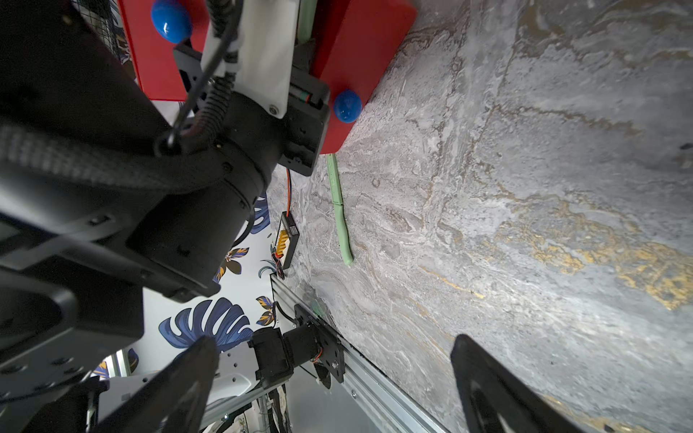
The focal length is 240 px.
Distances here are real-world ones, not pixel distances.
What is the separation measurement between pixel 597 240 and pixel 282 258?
545 mm

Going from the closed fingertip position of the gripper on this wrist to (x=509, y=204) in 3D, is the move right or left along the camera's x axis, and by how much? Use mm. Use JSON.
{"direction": "right", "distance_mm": 126}

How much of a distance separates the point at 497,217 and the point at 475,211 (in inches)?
0.65

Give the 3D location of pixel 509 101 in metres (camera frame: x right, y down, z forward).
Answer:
(0.121, -0.071, 0.167)

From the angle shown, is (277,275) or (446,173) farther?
(277,275)

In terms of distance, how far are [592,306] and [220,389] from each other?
0.442m

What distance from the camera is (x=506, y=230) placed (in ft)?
0.592

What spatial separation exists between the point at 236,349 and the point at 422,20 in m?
0.499

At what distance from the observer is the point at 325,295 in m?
0.458

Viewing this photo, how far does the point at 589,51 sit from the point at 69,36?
24.0 centimetres

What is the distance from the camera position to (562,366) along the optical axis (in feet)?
0.537

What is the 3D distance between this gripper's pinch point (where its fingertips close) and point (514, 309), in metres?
0.163

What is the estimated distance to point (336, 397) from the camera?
467 mm

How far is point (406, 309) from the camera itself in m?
0.282

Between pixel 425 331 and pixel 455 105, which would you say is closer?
pixel 455 105

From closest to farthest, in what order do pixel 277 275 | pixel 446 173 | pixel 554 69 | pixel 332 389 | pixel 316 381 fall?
pixel 554 69 → pixel 446 173 → pixel 332 389 → pixel 316 381 → pixel 277 275

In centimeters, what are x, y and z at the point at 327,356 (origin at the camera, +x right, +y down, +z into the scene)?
(-1.5, 25.4, 45.8)

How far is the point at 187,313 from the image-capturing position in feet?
2.099

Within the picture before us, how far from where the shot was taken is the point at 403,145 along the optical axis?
0.251m

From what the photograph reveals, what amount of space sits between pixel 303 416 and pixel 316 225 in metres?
0.564

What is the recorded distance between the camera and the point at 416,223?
0.824 feet

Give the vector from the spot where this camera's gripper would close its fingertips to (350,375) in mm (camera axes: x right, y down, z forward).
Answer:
(25, 211, 320)

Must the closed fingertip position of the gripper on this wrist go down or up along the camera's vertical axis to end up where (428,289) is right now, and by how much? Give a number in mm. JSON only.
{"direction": "down", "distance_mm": 24}

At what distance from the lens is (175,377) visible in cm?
6.9

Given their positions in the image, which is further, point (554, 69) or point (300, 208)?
point (300, 208)

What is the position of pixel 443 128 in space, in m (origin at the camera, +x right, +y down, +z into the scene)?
(0.094, -0.068, 0.212)

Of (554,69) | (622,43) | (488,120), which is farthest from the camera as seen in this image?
(488,120)
